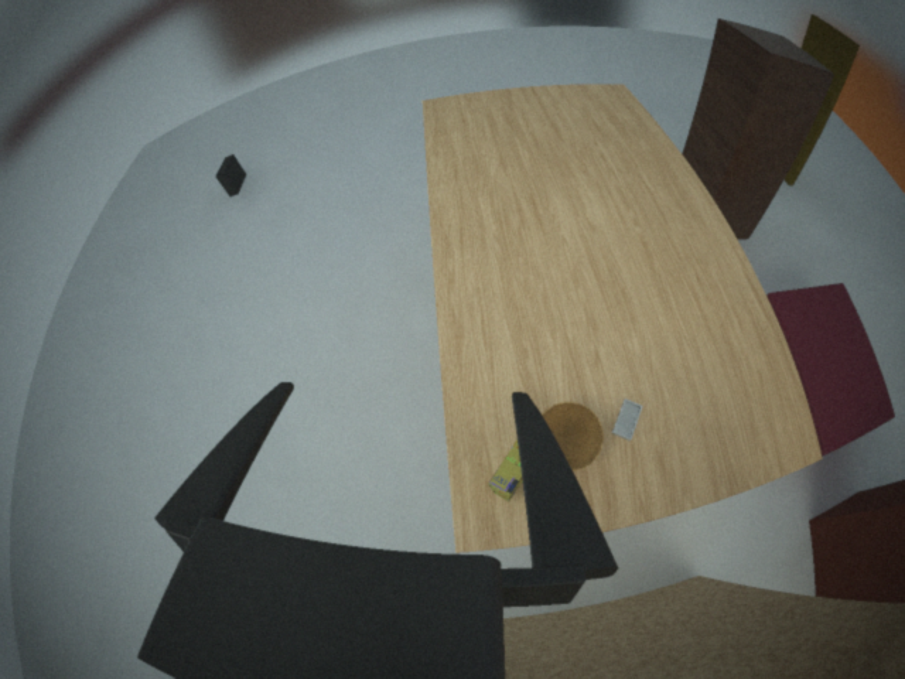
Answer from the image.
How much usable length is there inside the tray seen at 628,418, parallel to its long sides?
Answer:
6.3 cm.
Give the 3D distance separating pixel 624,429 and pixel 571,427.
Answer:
10.0 cm.
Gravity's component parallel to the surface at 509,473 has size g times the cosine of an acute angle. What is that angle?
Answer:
90°.
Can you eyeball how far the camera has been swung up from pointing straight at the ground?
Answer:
28°.
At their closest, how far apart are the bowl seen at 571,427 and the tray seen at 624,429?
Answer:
4.5 cm.
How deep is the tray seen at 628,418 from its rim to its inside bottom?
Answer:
0.8 cm.
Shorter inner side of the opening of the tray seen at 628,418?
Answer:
3.1 cm.
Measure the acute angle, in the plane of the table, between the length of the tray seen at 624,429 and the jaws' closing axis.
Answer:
64°.
